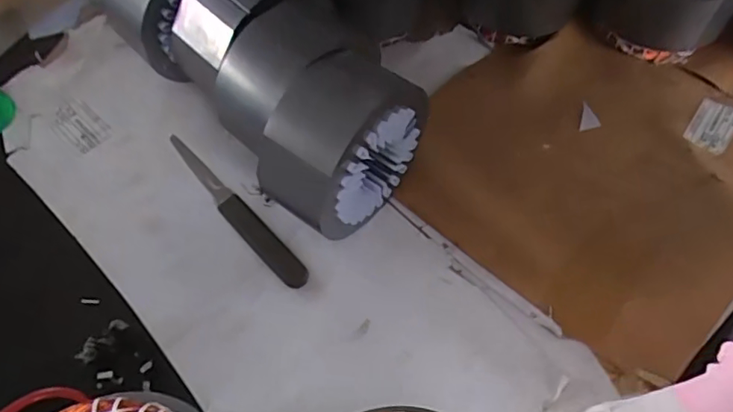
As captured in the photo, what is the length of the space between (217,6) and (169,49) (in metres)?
0.091

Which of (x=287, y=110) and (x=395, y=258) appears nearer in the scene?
(x=287, y=110)

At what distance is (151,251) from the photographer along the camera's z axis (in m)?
0.520

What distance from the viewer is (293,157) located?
439 millimetres

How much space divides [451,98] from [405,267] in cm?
23.6

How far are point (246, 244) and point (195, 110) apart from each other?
16.3cm

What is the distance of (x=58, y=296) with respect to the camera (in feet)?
1.606

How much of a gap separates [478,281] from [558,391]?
0.114m

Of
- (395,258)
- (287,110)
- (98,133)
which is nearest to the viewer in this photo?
(287,110)

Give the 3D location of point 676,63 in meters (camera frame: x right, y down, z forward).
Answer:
(0.362, -0.167, 0.652)

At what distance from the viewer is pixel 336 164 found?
1.439 feet

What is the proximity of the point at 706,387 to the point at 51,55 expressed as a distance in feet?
2.142

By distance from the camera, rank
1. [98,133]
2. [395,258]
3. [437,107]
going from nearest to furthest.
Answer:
[395,258] → [98,133] → [437,107]

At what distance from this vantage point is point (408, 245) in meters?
0.533

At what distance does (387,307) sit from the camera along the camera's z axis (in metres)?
0.496

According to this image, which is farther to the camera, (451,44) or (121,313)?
(451,44)

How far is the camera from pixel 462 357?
467 millimetres

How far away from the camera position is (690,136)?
1.974ft

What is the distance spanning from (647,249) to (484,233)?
150mm

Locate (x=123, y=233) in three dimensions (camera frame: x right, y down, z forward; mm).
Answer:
(-229, 26, 527)

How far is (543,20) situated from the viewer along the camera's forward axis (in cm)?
67.6

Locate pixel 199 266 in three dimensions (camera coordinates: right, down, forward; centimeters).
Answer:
(-15.4, 5.5, 51.5)

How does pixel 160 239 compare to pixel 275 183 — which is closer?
pixel 275 183
